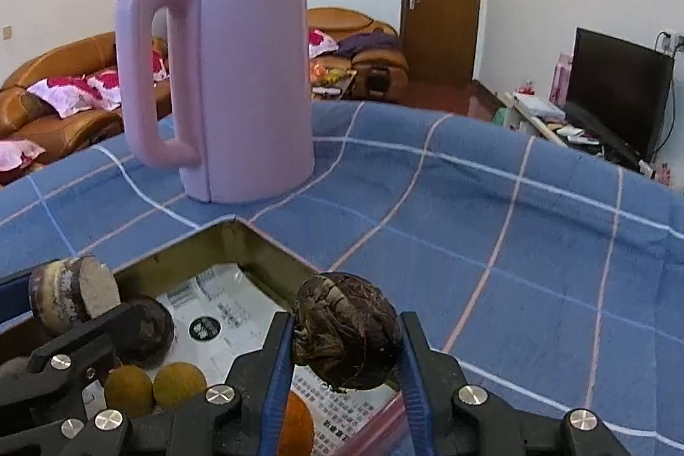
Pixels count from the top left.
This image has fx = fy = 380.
- estimated depth of the dark brown wrinkled round fruit: 4 inches
- the chunk depth: 4 inches
